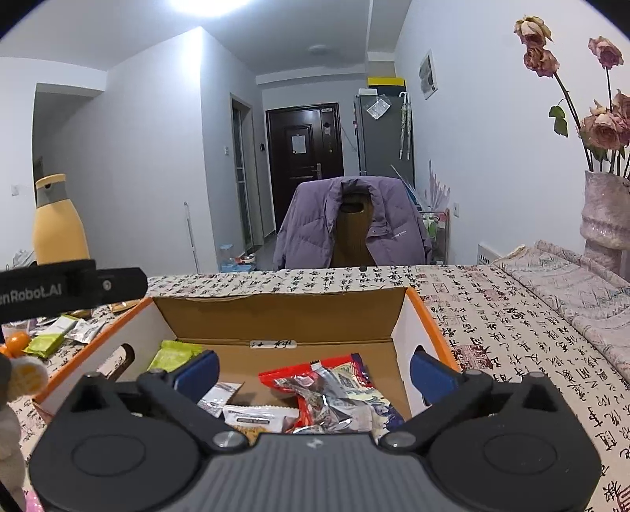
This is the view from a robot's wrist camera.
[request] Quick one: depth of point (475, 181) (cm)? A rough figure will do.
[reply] I'd say 133 cm.
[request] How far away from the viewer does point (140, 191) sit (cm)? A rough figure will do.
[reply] Point (140, 191) sits about 254 cm away.
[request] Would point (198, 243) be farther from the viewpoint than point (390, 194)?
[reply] yep
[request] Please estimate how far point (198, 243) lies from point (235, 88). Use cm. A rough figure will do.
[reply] Around 210 cm.
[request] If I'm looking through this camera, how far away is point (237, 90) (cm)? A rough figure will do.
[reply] It's roughly 305 cm from the lens.
